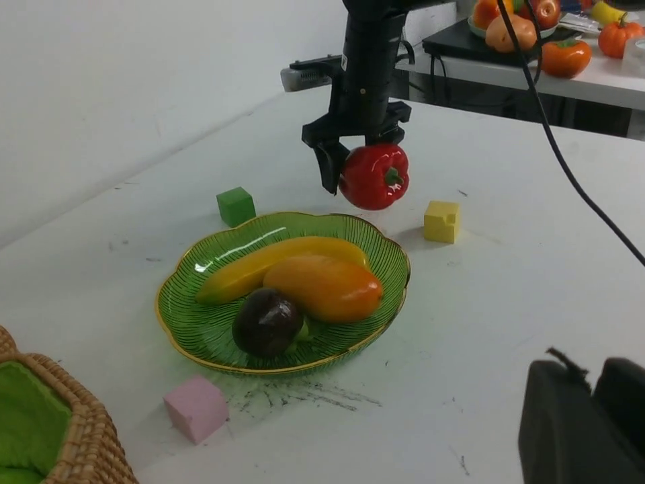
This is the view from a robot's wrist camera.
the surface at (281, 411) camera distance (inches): 18.8
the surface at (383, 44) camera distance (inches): 21.4
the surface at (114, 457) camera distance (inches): 15.1
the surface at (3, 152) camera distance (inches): 28.5
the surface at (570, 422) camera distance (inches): 3.6
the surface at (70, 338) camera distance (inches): 22.5
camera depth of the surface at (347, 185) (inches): 25.4
